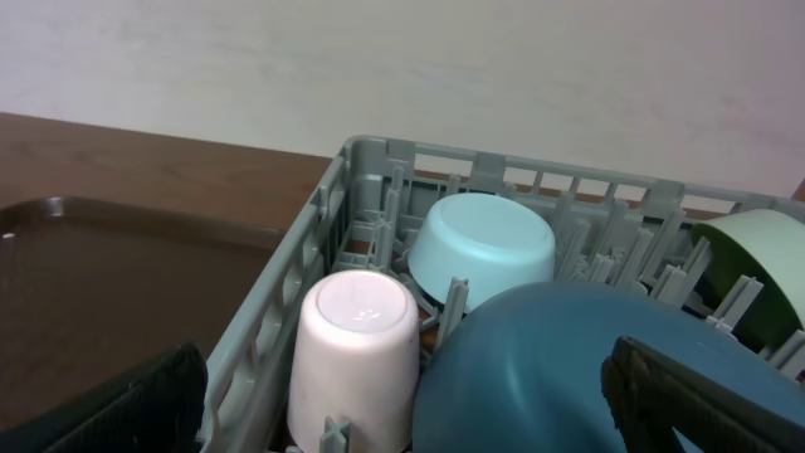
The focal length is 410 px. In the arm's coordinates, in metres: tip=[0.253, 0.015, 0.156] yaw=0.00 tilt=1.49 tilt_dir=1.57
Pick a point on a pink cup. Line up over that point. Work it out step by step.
Pink cup: pixel (356, 356)
Spot straight below the gripper: below the picture
Gap right in the picture ~ -0.014 m
Gap up in the picture ~ 0.062 m
Picture right, in the arm's axes = (cos(yaw), sin(yaw)) = (cos(0.00), sin(0.00)) = (1.000, 0.000)
Picture up, in the arm's axes = (-sin(yaw), cos(yaw)) = (0.000, 1.000)
Move = gap right * picture right + gap up * picture up = -0.014 * (1.000, 0.000) + 0.062 * (0.000, 1.000) = (-0.014, 0.062) m
Target = tip + move = (0.253, 0.015) + (-0.014, 0.062) = (0.239, 0.077) m
Distance to move = sqrt((-0.014)**2 + 0.062**2) = 0.064 m
Lined up already (within 0.02 m)? 0.064 >= 0.02, so no
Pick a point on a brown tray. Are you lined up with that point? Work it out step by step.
Brown tray: pixel (127, 278)
Spot straight below the gripper: below the picture
Gap right in the picture ~ -0.218 m
Gap up in the picture ~ 0.207 m
Picture right, in the arm's axes = (cos(yaw), sin(yaw)) = (cos(0.00), sin(0.00)) = (1.000, 0.000)
Picture up, in the arm's axes = (-sin(yaw), cos(yaw)) = (0.000, 1.000)
Move = gap right * picture right + gap up * picture up = -0.218 * (1.000, 0.000) + 0.207 * (0.000, 1.000) = (-0.218, 0.207) m
Target = tip + move = (0.253, 0.015) + (-0.218, 0.207) = (0.035, 0.222) m
Distance to move = sqrt((-0.218)**2 + 0.207**2) = 0.301 m
Lined up (within 0.02 m)? 0.301 >= 0.02, so no
